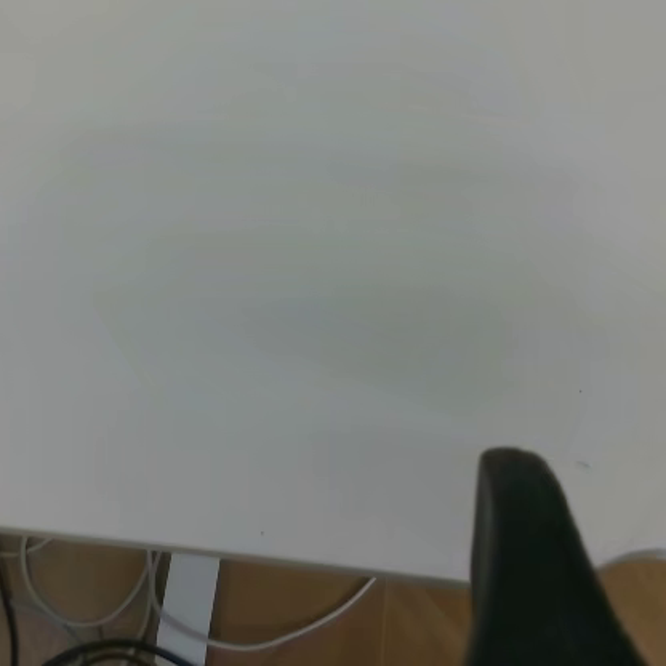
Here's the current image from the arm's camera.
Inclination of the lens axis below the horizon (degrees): 66
